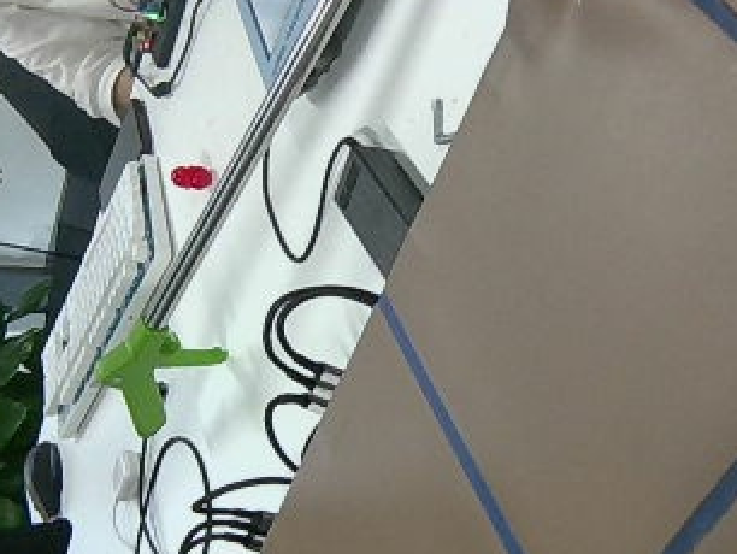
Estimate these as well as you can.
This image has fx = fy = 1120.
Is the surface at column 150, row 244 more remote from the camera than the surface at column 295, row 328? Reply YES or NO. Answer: YES
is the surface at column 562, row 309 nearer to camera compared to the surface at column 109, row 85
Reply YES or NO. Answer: YES
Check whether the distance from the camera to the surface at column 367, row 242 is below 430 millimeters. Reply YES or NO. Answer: NO
